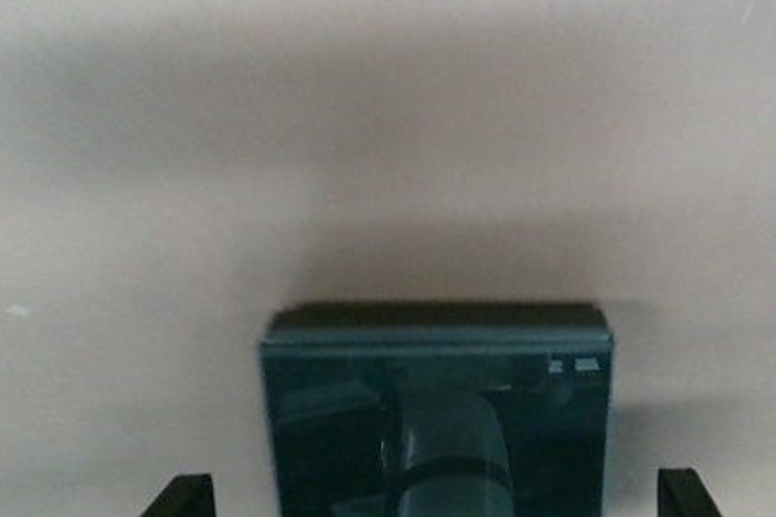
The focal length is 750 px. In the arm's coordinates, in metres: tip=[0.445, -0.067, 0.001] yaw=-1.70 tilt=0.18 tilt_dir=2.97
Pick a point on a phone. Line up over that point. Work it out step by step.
Phone: at (434, 405)
Spot straight below the gripper: (437, 484)
Offset right in the picture ≈ 0.001 m
Offset up in the picture ≈ 0.024 m
Picture right, in the arm's axes = (cos(yaw), sin(yaw)) = (cos(-1.70), sin(-1.70)) = (-0.129, -0.992)
Picture up, in the arm's axes = (-sin(yaw), cos(yaw)) = (0.992, -0.129)
Move = offset right × picture right + offset up × picture up = 0.001 × (-0.129, -0.992) + 0.024 × (0.992, -0.129) = (0.024, -0.004) m
Target = tip + move = (0.445, -0.067) + (0.024, -0.004) = (0.469, -0.071) m
Distance to move = √(0.024² + (-0.004)²) = 0.024 m
Already lined up (within 0.02 m)? 0.024 ≥ 0.02, so no
